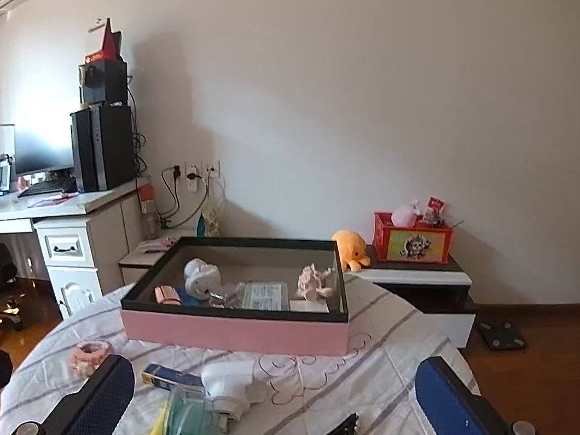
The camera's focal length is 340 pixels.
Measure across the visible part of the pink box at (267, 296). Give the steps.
Actual size ≈ 29.1 cm
Endpoints: (129, 291), (345, 299)
Size in the image = sqrt((345 - 129)^2 + (299 - 291)^2) = 216 px
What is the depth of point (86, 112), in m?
1.148
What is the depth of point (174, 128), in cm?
148.4
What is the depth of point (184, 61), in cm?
135.5
